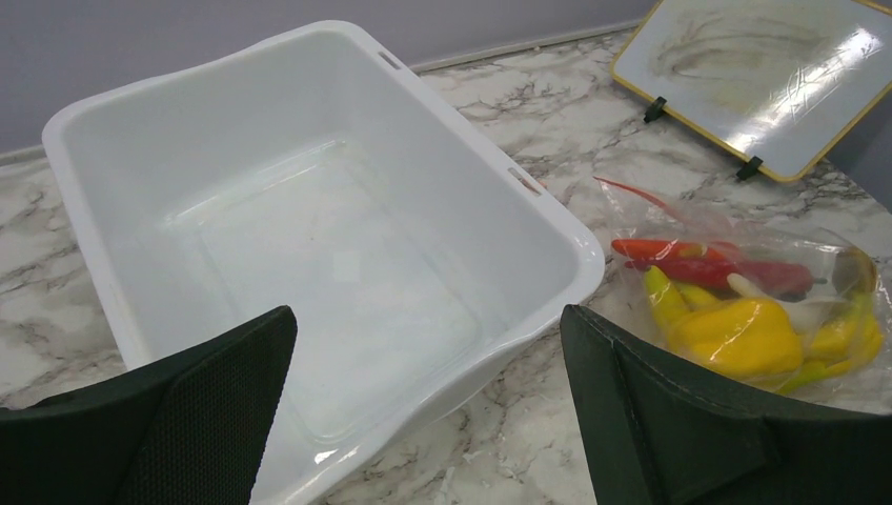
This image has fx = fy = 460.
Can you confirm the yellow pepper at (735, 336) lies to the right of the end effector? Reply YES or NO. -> YES
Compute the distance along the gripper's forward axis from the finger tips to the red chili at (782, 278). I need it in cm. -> around 16.1 cm
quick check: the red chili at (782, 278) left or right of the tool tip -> right
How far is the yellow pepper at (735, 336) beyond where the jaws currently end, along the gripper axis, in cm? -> around 9.3 cm
